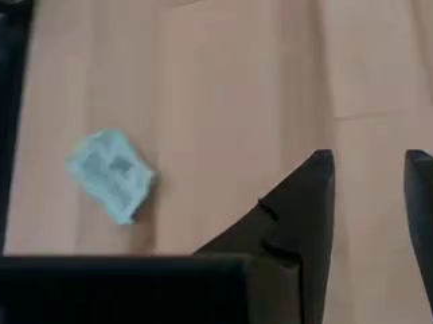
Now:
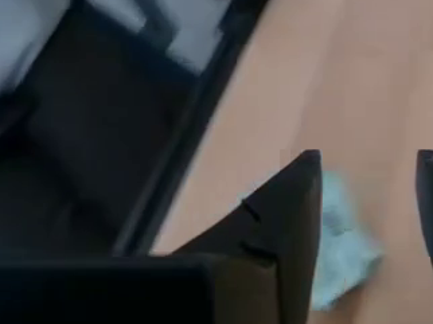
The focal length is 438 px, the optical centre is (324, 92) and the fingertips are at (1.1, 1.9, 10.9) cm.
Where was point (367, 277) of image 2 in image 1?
[150, 193]
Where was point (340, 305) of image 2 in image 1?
[140, 220]
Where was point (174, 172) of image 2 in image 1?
[4, 169]
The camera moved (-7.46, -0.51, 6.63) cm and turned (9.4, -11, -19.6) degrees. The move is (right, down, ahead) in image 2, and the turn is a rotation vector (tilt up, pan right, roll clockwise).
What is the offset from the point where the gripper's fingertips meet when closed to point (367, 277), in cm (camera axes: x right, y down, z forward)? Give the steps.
Same point in image 1: (150, 193)
Lens distortion: small
Without the rotation = (150, 193) rotated by (-9.4, 11, 19.6) degrees = (201, 212)
Parallax in x = 201 - 367 = -166 px
Pixels from centre = 201 - 324 = -123 px
Depth = (focal length * move right - pixels from centre * move ahead) / parallax = (438 * (-7.46) - (-123) * 6.63) / (-166) = (-3267.48 - (-815.49)) / (-166) = -2451.99 / (-166) = 14.8 cm
Right of the camera = (x - centre x) * depth / focal length = (367 - 324) * 14.8 / 438 = 1.5 cm
Down from the camera = (y - centre y) * depth / focal length = (277 - 92) * 14.8 / 438 = 6.3 cm
Offset = (right, down, depth) - fingertips = (1.5, 6.3, 14.8) - (1.1, 1.9, 10.9) = (0.4, 4.4, 3.9) cm
Would closing now pinch that exact spot? no
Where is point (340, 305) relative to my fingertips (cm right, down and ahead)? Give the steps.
Same point in image 1: (140, 220)
Lens distortion: small
Without the rotation = (140, 220) rotated by (-9.4, 11, 19.6) degrees = (182, 234)
Parallax in x = 182 - 340 = -158 px
Pixels from centre = 182 - 324 = -142 px
Depth = (focal length * move right - pixels from centre * move ahead) / parallax = (438 * (-7.46) - (-142) * 6.63) / (-158) = (-3267.48 - (-941.46)) / (-158) = -2326.02 / (-158) = 14.7 cm
Right of the camera = (x - centre x) * depth / focal length = (340 - 324) * 14.7 / 438 = 0.5 cm
Down from the camera = (y - centre y) * depth / focal length = (305 - 92) * 14.7 / 438 = 7.1 cm
Offset = (right, down, depth) - fingertips = (0.5, 7.1, 14.7) - (1.1, 1.9, 10.9) = (-0.6, 5.2, 3.8) cm
Would closing now pinch that exact spot? no
